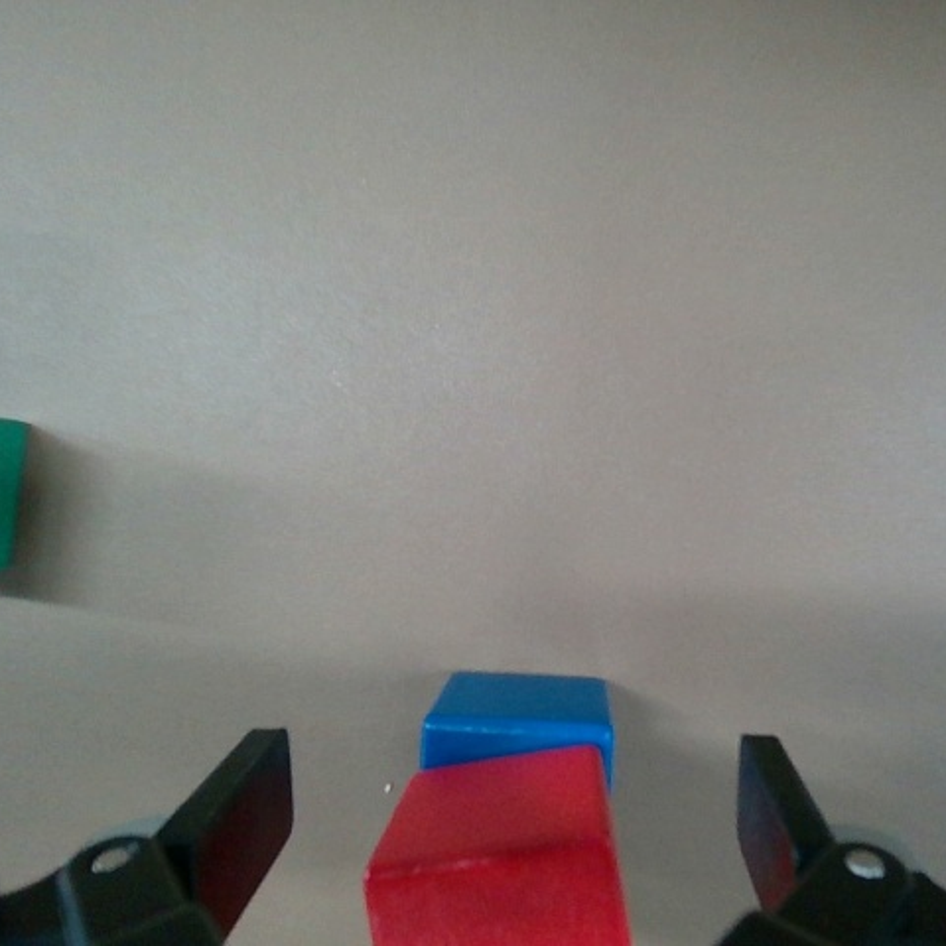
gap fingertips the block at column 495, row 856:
0.024 m
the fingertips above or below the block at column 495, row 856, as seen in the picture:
above
